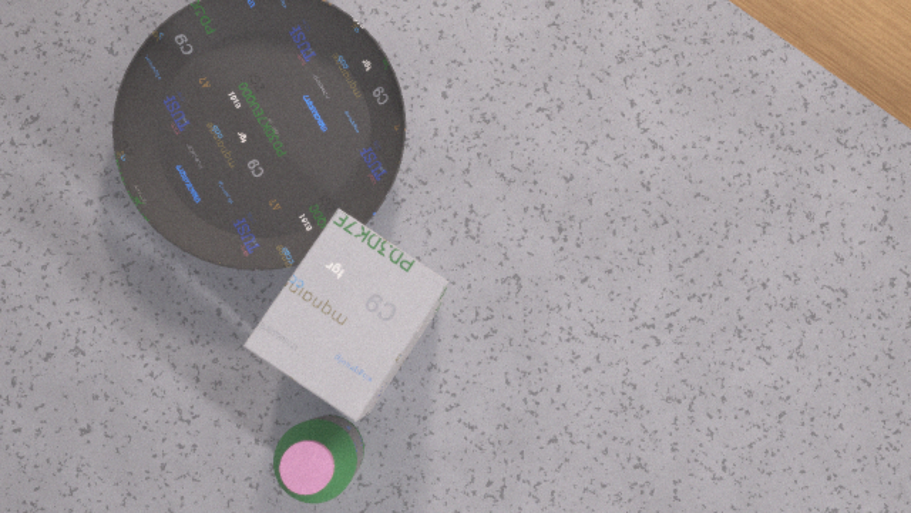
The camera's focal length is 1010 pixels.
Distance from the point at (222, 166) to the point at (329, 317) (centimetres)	23.8
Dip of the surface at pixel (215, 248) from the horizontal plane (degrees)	38
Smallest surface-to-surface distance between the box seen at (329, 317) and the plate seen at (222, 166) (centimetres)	0.6
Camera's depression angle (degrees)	82
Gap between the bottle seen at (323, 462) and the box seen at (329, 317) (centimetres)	1.3
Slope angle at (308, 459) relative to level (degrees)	0
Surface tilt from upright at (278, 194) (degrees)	90
